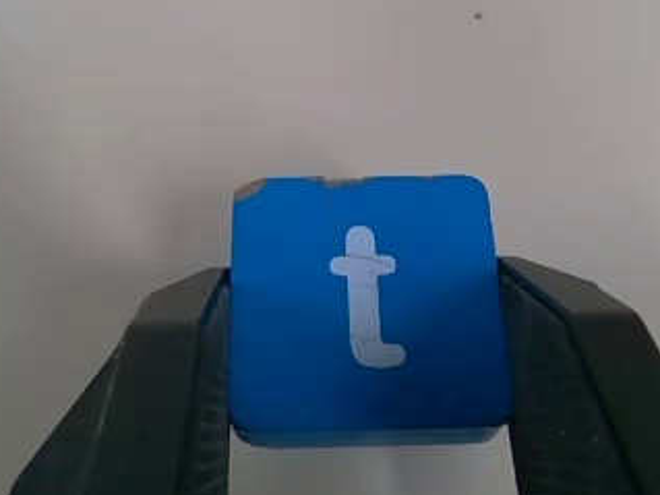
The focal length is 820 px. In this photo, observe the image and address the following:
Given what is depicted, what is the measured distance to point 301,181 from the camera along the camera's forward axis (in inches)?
3.97

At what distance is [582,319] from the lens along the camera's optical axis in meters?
0.076

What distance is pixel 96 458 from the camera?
0.064 metres

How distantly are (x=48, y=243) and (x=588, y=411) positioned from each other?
0.086m

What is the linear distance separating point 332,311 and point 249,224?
0.049 ft

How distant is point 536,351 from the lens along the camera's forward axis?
0.082 meters

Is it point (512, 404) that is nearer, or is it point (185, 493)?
point (185, 493)

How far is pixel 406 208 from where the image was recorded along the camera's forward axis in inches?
3.90

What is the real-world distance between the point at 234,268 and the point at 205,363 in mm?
23

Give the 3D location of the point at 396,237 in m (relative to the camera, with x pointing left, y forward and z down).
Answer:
(-0.008, 0.097, -0.001)

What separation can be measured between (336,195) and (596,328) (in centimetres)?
3.7

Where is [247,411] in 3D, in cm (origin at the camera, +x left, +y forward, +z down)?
(0.9, 9.0, 1.8)

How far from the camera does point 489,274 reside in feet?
0.314

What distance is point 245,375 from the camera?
0.091 metres

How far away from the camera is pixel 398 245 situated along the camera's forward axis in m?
0.097

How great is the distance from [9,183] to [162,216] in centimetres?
2.6

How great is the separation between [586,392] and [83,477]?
0.041 meters

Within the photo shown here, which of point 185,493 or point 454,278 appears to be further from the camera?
point 454,278

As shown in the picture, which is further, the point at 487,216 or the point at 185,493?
the point at 487,216

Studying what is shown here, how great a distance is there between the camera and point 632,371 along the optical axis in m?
0.070

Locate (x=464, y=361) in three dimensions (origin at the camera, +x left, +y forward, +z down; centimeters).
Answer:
(-1.5, 9.1, 1.3)
